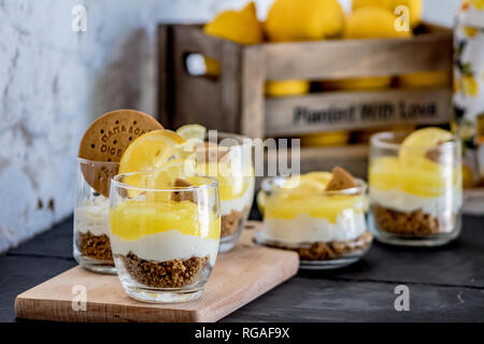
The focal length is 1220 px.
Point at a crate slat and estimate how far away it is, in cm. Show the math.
Pixel: (355, 110)
Edge pixels: (267, 116), (450, 103)
Size in the image = √((450 - 267)² + (116 - 103)²) = 183 px
Real size ≈ 19.7 cm
Distance = focal length · real size / size in the image = 1220 · 19.7 / 183 = 131.3 cm
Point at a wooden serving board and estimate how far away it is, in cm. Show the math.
Pixel: (116, 305)
Edge pixels: (15, 312), (297, 269)
Size in the image = √((297 - 15)² + (312 - 269)²) = 285 px
Real size ≈ 20.9 cm
Distance = focal length · real size / size in the image = 1220 · 20.9 / 285 = 89.5 cm
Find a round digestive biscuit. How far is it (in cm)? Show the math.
Pixel: (111, 144)
Edge pixels: (85, 178), (136, 111)
Size in the image = √((136 - 85)² + (178 - 111)²) = 84 px
Real size ≈ 6.5 cm
Distance = focal length · real size / size in the image = 1220 · 6.5 / 84 = 94.4 cm
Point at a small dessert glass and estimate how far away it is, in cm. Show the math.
Pixel: (165, 238)
Edge pixels: (150, 173), (166, 301)
Size in the image = √((166 - 150)² + (301 - 173)²) = 129 px
Real size ≈ 9.1 cm
Distance = focal length · real size / size in the image = 1220 · 9.1 / 129 = 86.1 cm
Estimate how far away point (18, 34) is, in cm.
102.8
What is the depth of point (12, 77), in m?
1.02
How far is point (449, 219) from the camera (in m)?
1.08
